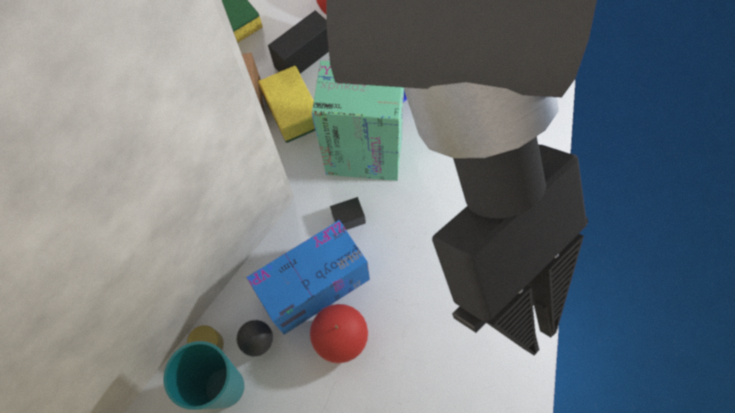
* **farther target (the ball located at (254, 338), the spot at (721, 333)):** spot at (721, 333)
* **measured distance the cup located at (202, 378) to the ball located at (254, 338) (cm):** 7.8
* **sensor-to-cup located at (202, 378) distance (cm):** 72.0
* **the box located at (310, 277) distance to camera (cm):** 70.3
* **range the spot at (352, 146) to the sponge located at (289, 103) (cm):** 13.9
